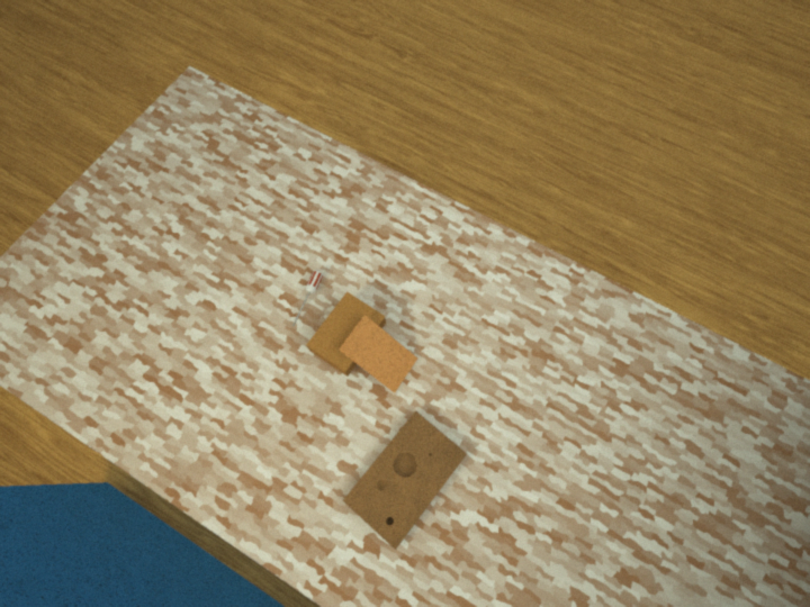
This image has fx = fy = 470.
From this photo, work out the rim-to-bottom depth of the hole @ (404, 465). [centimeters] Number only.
0.8
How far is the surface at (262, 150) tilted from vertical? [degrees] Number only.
90
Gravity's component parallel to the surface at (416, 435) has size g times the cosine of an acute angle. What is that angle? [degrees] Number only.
90
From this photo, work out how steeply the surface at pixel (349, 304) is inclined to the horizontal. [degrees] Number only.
0
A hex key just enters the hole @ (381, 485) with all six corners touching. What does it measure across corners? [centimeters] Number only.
1.4
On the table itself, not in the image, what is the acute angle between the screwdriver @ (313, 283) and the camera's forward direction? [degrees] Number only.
16
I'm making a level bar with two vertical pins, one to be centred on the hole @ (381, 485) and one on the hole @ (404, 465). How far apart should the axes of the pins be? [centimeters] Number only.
4.6
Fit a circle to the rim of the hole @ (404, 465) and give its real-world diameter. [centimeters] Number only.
3.6
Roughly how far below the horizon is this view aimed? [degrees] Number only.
70
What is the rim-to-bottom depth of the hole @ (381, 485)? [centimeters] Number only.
0.5
